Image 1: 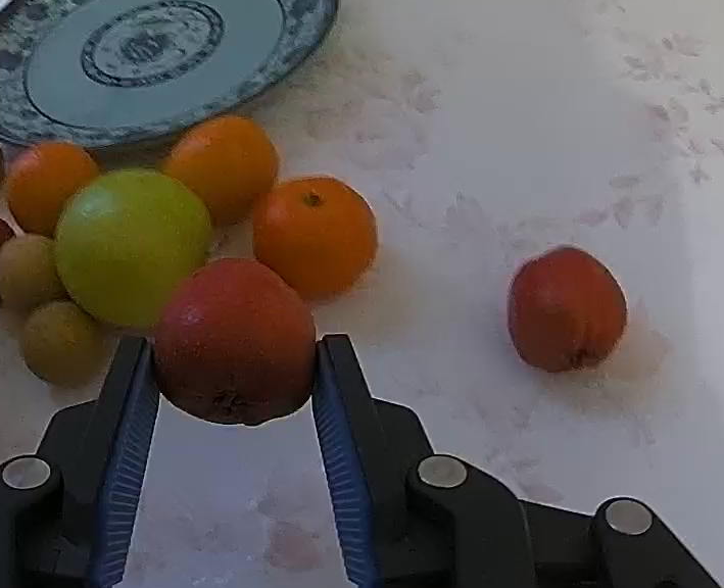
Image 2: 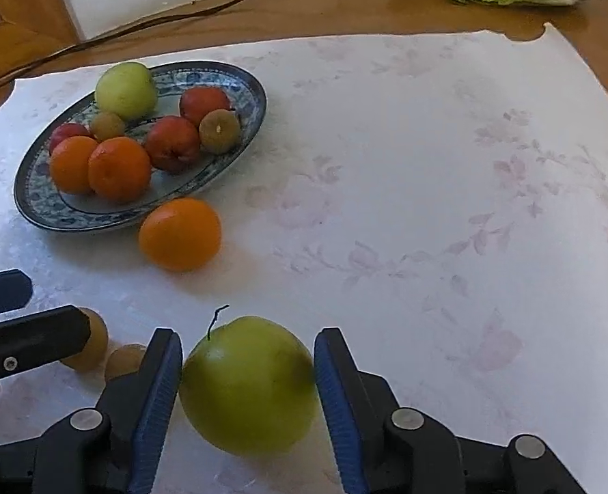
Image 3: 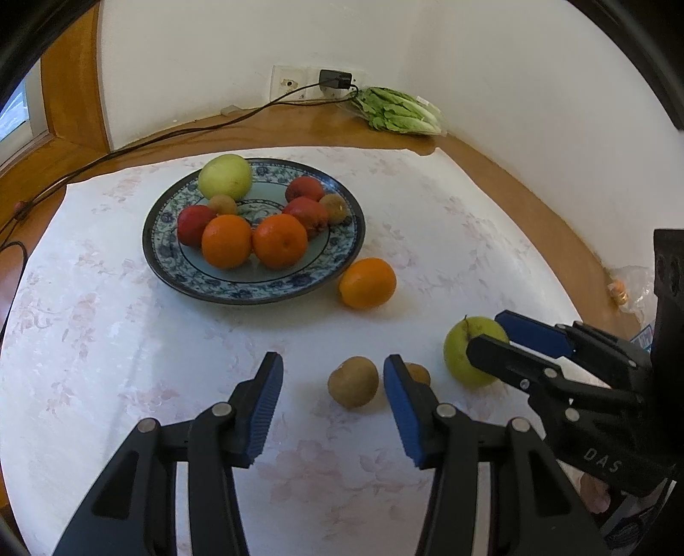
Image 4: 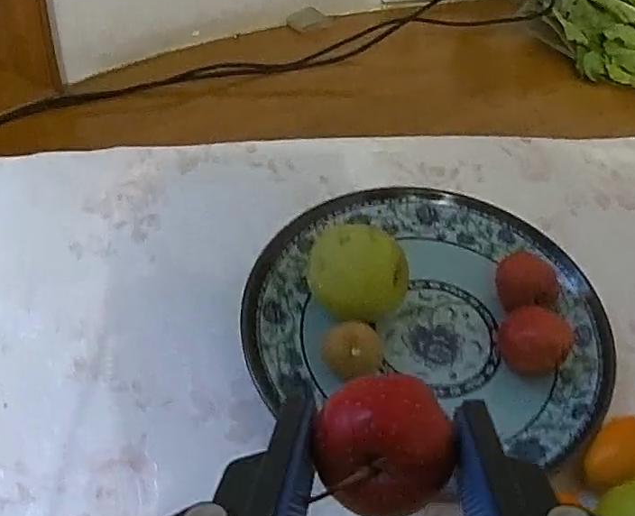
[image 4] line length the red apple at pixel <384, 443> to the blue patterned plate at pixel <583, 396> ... 16.5 cm.
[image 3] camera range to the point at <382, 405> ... 13.9 cm.
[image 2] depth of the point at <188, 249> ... 17.6 cm.
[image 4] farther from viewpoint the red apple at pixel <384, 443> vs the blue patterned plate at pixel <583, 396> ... The blue patterned plate.
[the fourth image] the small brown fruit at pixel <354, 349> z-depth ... 22.0 cm.
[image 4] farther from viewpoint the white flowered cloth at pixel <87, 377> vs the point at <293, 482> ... The white flowered cloth at pixel <87, 377>.
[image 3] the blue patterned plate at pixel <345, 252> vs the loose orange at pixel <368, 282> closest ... The loose orange.
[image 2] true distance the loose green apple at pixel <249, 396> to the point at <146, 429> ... 3.9 cm.
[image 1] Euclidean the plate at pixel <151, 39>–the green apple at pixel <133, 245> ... 14.8 cm.
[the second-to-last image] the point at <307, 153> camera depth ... 29.8 cm.
